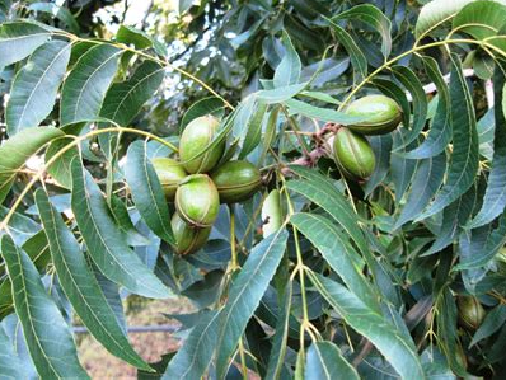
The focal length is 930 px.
- Tell me how wide the cluster of pecans at (202,182) is.
- 7.3 centimetres
- Along whichever side is longest, how long is the green leaflet at (83,285)?
- 12.5 centimetres
- What's the straight distance from the green leaflet at (83,285) over to the cluster of pecans at (202,182)?
- 12.6 centimetres
